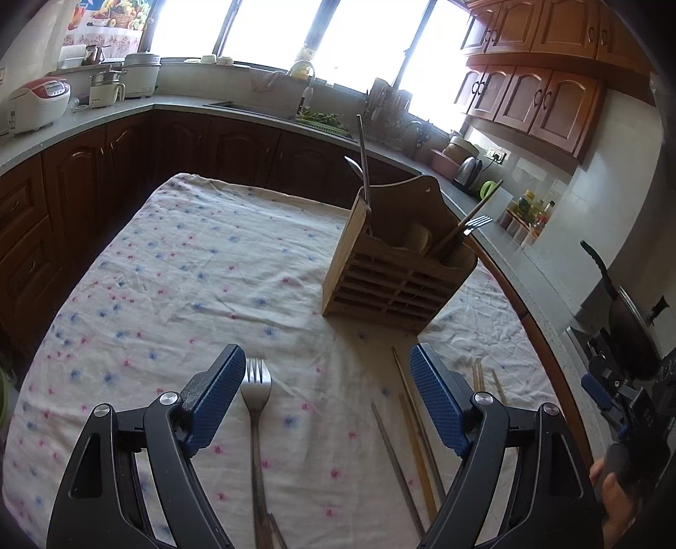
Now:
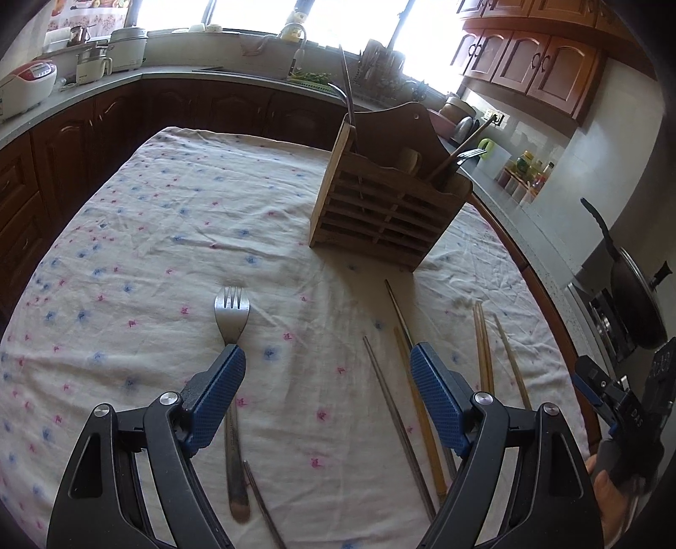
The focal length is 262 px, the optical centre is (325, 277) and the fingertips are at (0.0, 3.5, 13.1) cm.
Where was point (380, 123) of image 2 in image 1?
[392, 198]
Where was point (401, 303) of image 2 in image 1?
[406, 369]
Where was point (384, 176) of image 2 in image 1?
[395, 256]
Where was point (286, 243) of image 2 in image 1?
[301, 312]
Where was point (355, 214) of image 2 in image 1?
[367, 289]
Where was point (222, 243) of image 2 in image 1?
[241, 313]
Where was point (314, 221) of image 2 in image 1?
[327, 291]
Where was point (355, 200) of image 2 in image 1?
[368, 277]
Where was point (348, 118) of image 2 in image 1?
[363, 193]
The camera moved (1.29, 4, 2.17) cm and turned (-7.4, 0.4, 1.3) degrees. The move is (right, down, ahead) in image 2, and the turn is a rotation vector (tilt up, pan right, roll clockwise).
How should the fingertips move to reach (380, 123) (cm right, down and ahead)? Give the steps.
Same point in image 1: (392, 198)
Lens distortion: too large to triangulate
Depth ≈ 24.4 cm
Right of the camera ≈ 5.9 cm
Down from the camera ≈ -16.7 cm
From the fingertips = (right, down, depth) - fingertips = (5.9, -16.7, 24.4) - (0.0, 3.5, 13.1) = (5.9, -20.2, 11.3) cm
Would the fingertips close on that exact spot? no
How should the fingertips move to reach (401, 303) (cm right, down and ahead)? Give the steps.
Same point in image 1: (406, 369)
Lens distortion: too large to triangulate
Depth ≈ 27.7 cm
Right of the camera ≈ 8.3 cm
Down from the camera ≈ 2.9 cm
From the fingertips = (right, down, depth) - fingertips = (8.3, 2.9, 27.7) - (0.0, 3.5, 13.1) = (8.3, -0.6, 14.6) cm
Would the fingertips close on that exact spot? no
